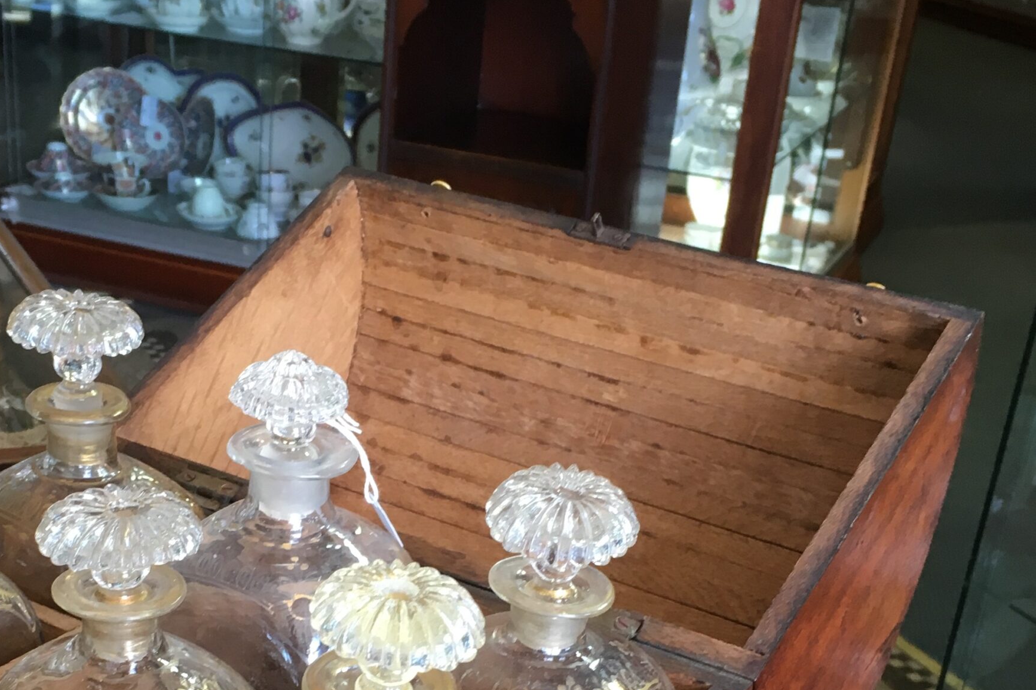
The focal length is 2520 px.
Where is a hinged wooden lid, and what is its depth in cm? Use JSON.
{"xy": [579, 387], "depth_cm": 112.5}
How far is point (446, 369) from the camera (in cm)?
116.7
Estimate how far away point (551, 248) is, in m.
1.114
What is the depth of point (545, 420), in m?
1.143
